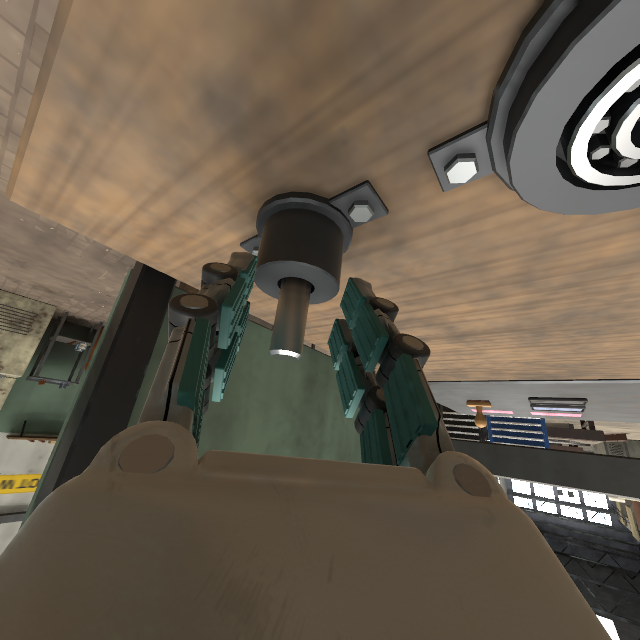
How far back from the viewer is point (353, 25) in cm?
9.8

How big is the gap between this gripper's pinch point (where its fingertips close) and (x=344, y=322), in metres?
0.033

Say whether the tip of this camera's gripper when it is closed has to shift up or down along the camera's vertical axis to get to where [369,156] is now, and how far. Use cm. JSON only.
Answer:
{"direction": "up", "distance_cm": 8.4}

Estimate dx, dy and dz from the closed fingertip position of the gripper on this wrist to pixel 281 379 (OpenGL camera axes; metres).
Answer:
(-0.059, -0.111, -0.365)

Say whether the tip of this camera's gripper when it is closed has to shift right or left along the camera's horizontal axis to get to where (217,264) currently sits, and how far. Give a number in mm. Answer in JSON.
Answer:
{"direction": "left", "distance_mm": 32}

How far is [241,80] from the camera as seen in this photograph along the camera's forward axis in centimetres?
11.7

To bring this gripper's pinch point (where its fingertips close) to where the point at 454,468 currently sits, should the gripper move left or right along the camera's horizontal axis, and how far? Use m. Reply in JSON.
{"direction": "right", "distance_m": 0.041}

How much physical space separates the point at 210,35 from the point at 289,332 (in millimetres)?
130

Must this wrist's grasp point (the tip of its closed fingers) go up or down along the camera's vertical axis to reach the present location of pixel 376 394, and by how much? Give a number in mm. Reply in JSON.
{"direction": "down", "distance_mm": 32}

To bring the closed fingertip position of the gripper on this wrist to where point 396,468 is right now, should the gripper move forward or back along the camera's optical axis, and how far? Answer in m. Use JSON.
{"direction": "back", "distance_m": 0.089}

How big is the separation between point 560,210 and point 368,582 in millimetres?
172

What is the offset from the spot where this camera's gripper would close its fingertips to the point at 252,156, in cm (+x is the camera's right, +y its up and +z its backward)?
(-2.4, 8.9, -0.2)

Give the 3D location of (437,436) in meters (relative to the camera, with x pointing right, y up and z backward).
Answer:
(0.031, -0.031, -0.073)

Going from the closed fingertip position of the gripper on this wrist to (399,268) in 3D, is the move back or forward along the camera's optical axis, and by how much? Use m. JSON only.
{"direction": "forward", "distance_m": 0.086}

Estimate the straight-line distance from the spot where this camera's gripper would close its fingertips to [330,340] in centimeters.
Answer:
3.5

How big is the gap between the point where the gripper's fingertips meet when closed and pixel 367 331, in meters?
0.044

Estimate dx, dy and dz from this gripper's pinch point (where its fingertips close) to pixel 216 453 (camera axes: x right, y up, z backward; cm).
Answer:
(-0.7, -2.5, 9.6)

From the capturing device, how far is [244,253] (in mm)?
142

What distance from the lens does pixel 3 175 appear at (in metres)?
1.400

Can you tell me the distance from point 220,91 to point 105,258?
8.318ft
